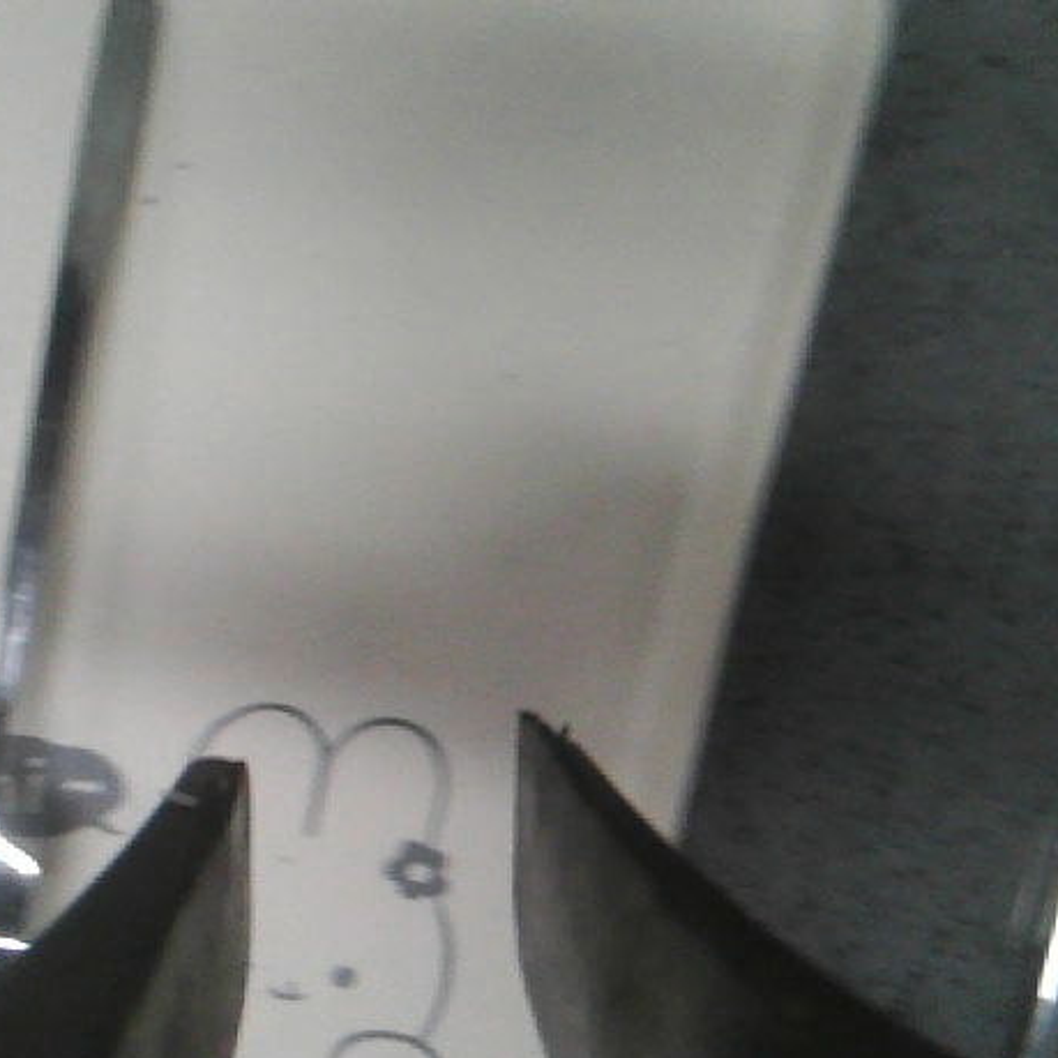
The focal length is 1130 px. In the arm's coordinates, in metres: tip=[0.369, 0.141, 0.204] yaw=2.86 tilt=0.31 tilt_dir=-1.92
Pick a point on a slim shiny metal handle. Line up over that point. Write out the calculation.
Slim shiny metal handle: at (127, 44)
Going straight down, the gripper lands at: (380, 681)
Offset right in the picture ≈ -0.041 m
Offset up in the picture ≈ 0.110 m
Picture right, in the arm's axes = (cos(yaw), sin(yaw)) = (cos(2.86), sin(2.86)) = (-0.961, 0.278)
Picture up, in the arm's axes = (-sin(yaw), cos(yaw)) = (-0.278, -0.961)
Move = offset right * picture right + offset up * picture up = -0.041 * (-0.961, 0.278) + 0.110 * (-0.278, -0.961) = (0.009, -0.117) m
New position = tip + move = (0.369, 0.141) + (0.009, -0.117) = (0.378, 0.024) m
Distance to move = sqrt(0.009^2 + (-0.117)^2) = 0.117 m
Lined up before moving (within 0.02 m)? 0.117 >= 0.02, so no
